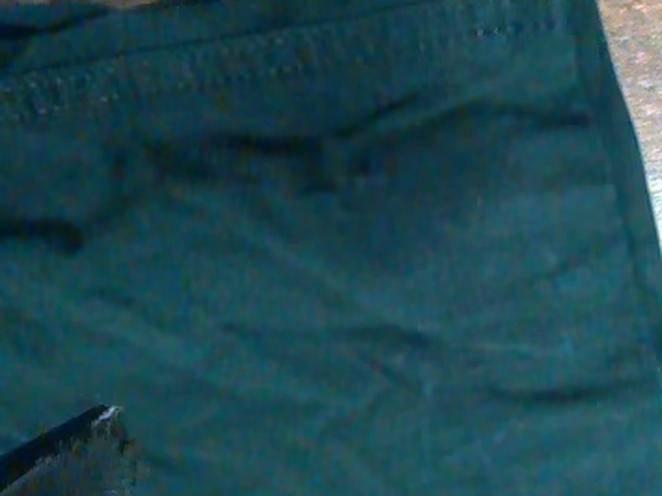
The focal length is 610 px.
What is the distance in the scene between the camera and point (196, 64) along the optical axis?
167 mm

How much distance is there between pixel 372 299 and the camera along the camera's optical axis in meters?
0.171

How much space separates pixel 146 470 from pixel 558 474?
4.91 inches

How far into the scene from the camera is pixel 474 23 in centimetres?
14.9

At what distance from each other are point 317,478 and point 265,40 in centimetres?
12.8

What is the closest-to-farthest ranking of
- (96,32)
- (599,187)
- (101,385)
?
(599,187) < (96,32) < (101,385)

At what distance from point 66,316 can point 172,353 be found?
0.034m

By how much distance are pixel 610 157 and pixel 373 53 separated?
68 mm

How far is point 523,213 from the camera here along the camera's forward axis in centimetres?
15.7

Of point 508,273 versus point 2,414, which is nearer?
point 508,273

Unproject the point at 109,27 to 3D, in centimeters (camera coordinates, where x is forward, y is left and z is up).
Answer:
(17.0, 6.0, 6.0)

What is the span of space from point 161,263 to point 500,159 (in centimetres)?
10.0

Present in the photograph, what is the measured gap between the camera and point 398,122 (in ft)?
0.521

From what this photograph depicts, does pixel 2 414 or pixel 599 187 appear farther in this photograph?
pixel 2 414

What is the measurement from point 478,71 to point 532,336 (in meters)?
0.074

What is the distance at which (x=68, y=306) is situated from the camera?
0.191m

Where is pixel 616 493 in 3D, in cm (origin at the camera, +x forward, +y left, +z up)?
(16.8, -8.2, -7.1)

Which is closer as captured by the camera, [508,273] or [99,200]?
[508,273]

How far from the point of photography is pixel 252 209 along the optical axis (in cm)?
17.3

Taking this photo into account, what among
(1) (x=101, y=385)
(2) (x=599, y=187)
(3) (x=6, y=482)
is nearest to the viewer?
(3) (x=6, y=482)

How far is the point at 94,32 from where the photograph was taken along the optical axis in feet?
0.563

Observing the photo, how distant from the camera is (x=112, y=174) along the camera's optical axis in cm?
17.9

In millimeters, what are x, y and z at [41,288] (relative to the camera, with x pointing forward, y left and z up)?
(191, 84, -12)
